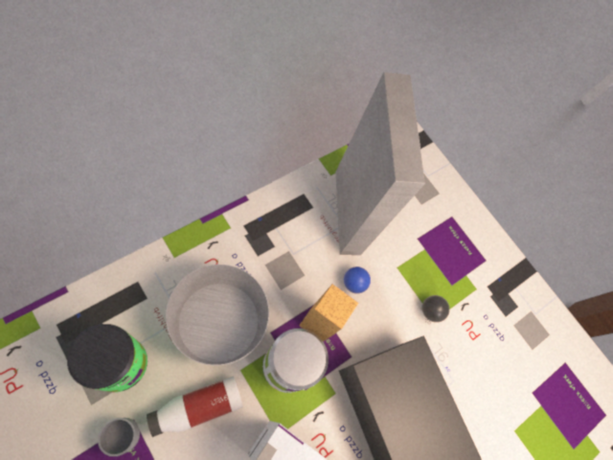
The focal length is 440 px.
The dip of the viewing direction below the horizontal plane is 66 degrees.
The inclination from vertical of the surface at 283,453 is 90 degrees.
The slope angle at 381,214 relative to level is 90 degrees.
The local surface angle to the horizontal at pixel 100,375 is 0 degrees.
